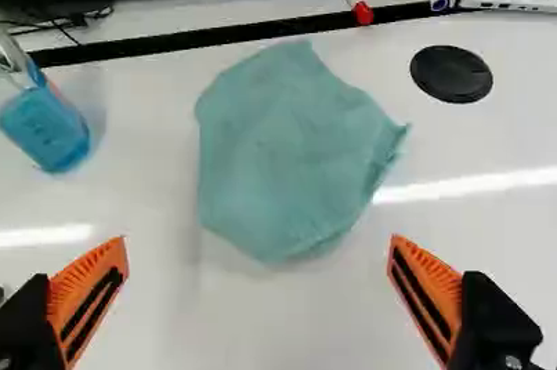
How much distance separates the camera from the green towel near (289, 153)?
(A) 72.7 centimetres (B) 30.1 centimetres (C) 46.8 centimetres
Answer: (B)
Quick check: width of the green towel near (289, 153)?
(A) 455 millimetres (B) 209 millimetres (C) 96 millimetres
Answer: (B)
